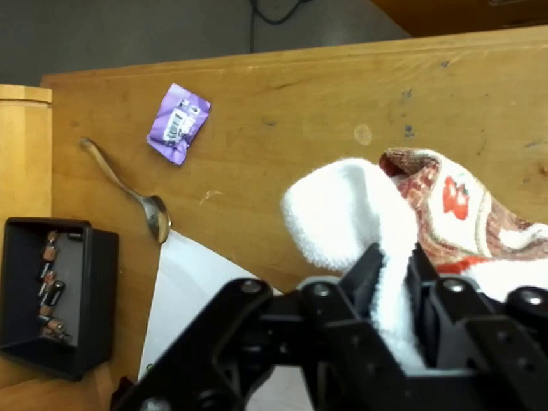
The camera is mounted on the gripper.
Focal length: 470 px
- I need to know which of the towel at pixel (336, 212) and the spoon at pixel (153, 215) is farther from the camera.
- The more distant is the spoon.
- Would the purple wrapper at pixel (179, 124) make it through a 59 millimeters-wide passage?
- Yes
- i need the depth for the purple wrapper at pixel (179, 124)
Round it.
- 45 centimeters, roughly.
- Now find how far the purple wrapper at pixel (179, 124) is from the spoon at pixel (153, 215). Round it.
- Looks like 10 centimeters.
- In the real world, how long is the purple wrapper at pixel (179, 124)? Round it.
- It's 7 centimeters long.
